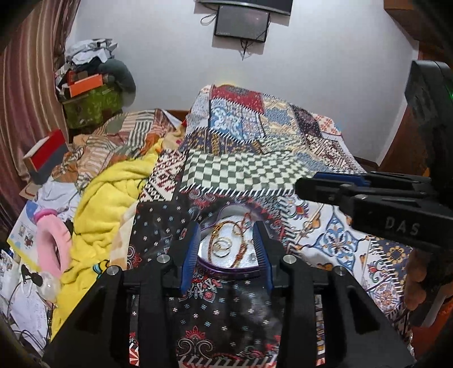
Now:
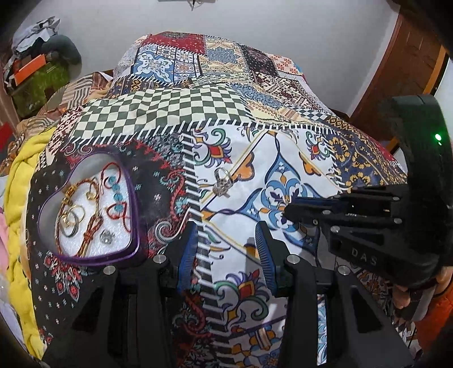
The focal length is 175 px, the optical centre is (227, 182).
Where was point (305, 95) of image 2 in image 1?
[344, 155]
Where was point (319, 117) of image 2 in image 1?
hidden
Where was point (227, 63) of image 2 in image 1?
[283, 125]
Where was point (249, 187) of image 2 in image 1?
[318, 232]
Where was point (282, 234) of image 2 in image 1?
[335, 259]
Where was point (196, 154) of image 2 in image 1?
[288, 211]
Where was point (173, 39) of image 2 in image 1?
[238, 96]
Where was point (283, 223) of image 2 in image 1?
[335, 253]
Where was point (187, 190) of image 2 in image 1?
[286, 233]
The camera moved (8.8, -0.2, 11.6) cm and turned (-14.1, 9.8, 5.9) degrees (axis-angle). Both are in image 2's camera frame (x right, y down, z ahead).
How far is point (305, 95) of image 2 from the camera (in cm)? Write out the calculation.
Match in image 1: (344, 155)
Lens distortion: too large to triangulate
Depth ≈ 54.1 cm
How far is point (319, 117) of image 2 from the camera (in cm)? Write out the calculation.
Match in image 1: hidden, so can't triangulate
Depth ≈ 33.2 cm
